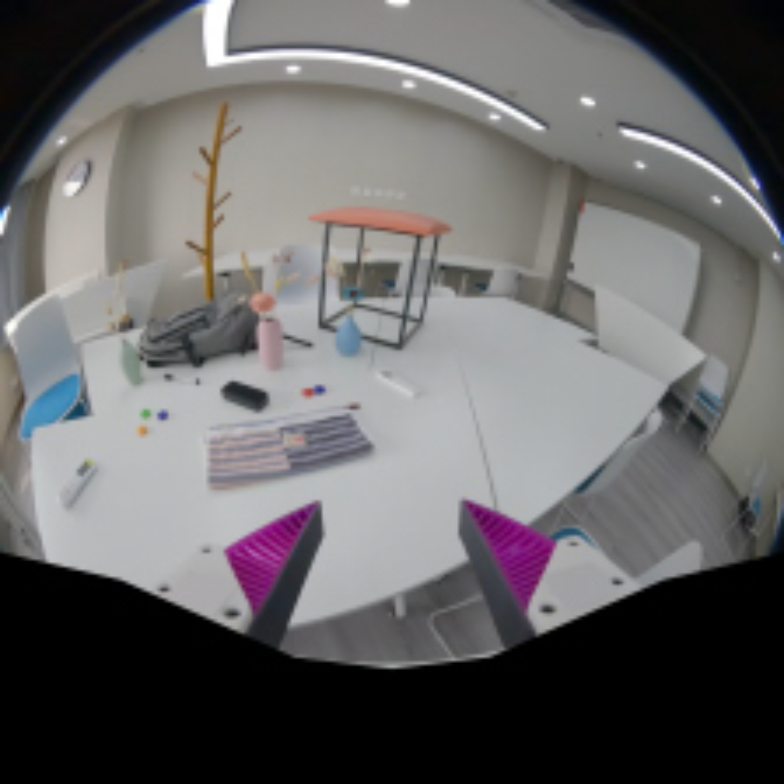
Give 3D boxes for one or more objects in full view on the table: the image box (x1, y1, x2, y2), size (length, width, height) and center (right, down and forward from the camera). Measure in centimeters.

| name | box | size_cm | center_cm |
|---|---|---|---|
| striped cloth | [206, 410, 374, 490] | [35.3, 17.7, 1.9] | [-23.3, 11.0, 62.2] |

